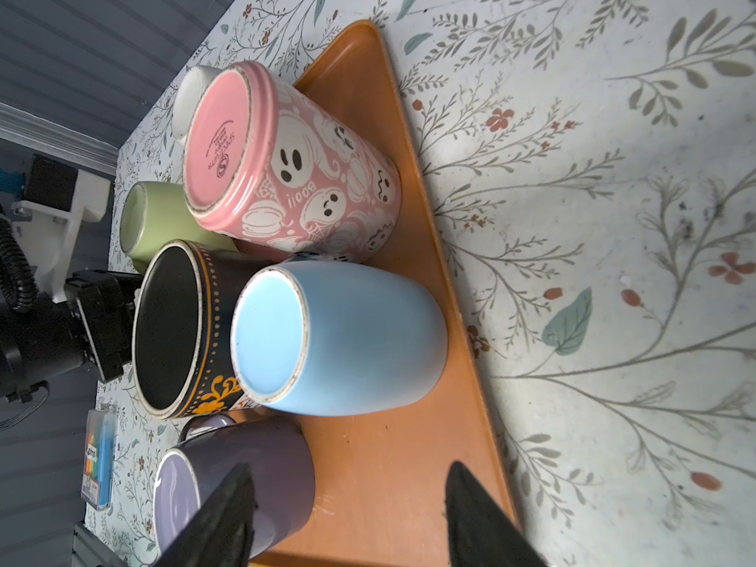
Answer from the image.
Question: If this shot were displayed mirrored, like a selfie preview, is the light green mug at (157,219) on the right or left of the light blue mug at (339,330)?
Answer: Right.

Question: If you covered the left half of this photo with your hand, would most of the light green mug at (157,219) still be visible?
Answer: No.

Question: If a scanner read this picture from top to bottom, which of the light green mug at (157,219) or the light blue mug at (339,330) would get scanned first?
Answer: The light green mug.

